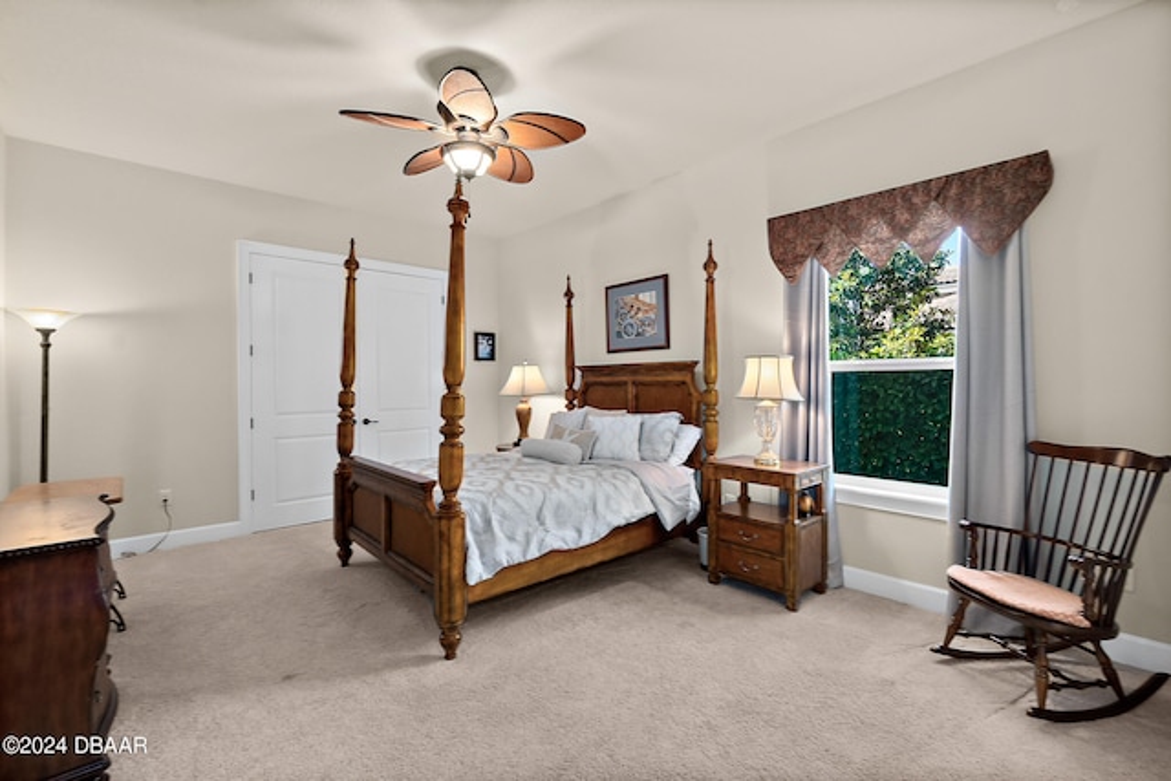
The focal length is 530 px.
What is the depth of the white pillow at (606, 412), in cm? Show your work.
Edge pixels: (584, 410), (627, 412)
Actual size ~ 35.4 cm
Apparent size = sqrt((627 - 584)**2 + (412 - 410)**2) = 43 px
Distance from the camera = focal length * actual size / apparent size = 530 * 35.4 / 43 = 436.3 cm
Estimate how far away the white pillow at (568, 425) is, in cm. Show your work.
Edge pixels: (545, 437), (586, 410)
Actual size ~ 39.5 cm
Apparent size = sqrt((586 - 545)**2 + (437 - 410)**2) = 49 px
Distance from the camera = focal length * actual size / apparent size = 530 * 39.5 / 49 = 427.2 cm
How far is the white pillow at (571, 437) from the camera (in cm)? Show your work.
Edge pixels: (552, 427), (592, 456)
Actual size ~ 35.2 cm
Apparent size = sqrt((592 - 552)**2 + (456 - 427)**2) = 49 px
Distance from the camera = focal length * actual size / apparent size = 530 * 35.2 / 49 = 380.7 cm
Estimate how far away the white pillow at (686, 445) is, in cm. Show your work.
Edge pixels: (692, 424), (678, 466)
Actual size ~ 30.8 cm
Apparent size = sqrt((692 - 678)**2 + (466 - 424)**2) = 44 px
Distance from the camera = focal length * actual size / apparent size = 530 * 30.8 / 44 = 371.0 cm
